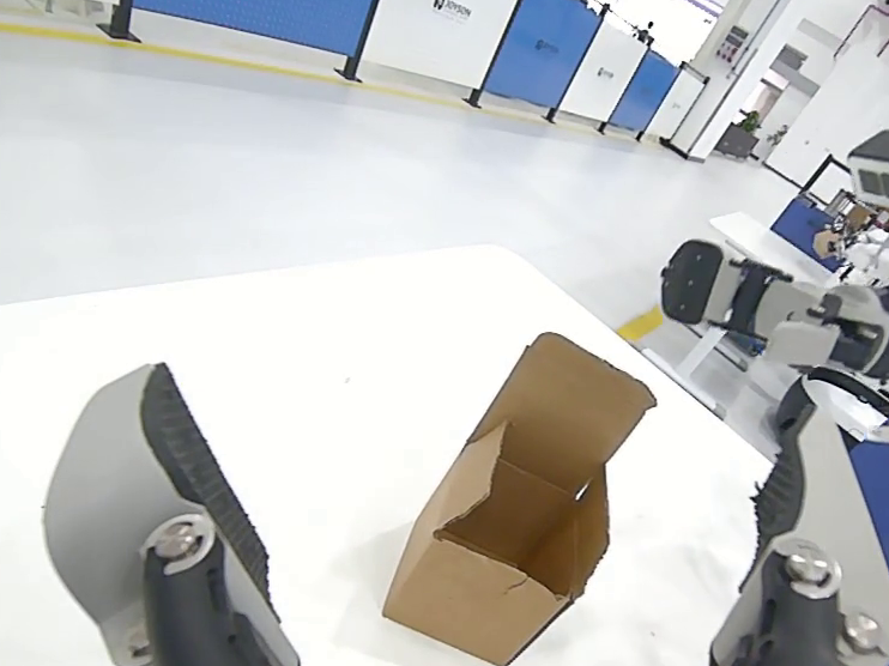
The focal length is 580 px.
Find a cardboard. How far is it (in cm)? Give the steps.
Location: (510, 537)
Opposite edges: (448, 643), (609, 365)
Size in the image = √((609 - 448)² + (643 - 365)²) = 321 px
Real size ≈ 18.4 cm
Depth = focal length · real size / size in the image = 580 · 18.4 / 321 = 33.2 cm
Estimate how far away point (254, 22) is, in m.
2.80
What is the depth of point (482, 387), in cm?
55.1
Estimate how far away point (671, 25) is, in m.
6.29
